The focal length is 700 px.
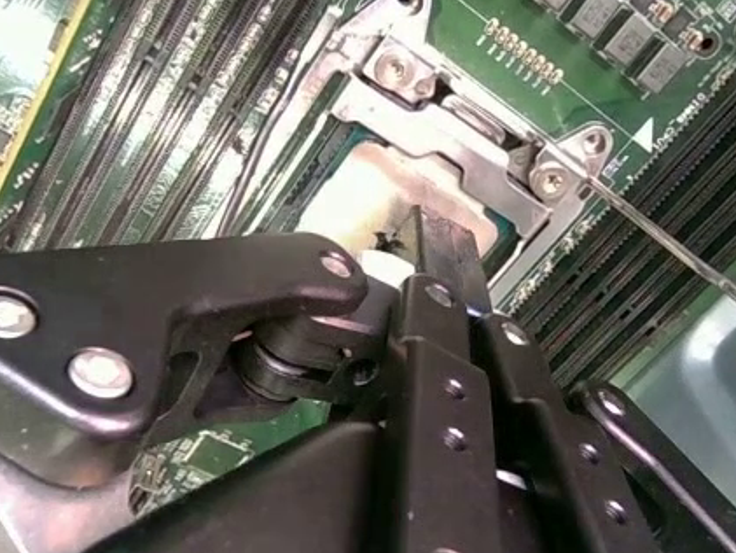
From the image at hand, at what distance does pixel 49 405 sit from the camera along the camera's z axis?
6.4 centimetres

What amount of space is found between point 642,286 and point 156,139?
12.9 centimetres

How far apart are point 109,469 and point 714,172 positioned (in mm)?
156

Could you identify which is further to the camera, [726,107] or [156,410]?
[726,107]

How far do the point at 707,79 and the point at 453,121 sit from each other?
0.201ft

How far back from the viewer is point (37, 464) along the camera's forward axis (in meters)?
0.07

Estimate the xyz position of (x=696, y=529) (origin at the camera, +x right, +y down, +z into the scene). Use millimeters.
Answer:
(49, 37, 100)

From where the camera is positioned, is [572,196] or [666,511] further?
[572,196]

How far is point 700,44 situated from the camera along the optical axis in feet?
0.51

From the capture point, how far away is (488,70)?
0.16 metres

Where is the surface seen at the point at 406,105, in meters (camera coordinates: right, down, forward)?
(0.009, -0.038, 0.158)

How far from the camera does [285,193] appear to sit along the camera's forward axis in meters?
0.17

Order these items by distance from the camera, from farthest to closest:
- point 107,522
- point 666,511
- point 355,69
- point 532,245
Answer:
point 532,245, point 355,69, point 666,511, point 107,522

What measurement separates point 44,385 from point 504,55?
0.12m

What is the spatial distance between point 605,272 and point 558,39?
6.3cm

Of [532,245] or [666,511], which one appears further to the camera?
[532,245]

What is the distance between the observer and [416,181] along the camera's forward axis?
16.3 cm

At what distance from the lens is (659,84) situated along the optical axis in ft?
0.51

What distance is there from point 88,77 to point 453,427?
0.377ft

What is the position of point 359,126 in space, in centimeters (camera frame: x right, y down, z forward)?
(-0.2, -3.4, 15.9)

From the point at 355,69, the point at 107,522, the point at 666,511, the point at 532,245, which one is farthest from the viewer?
the point at 532,245

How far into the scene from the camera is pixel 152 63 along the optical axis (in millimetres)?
151

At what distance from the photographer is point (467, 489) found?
0.07 m
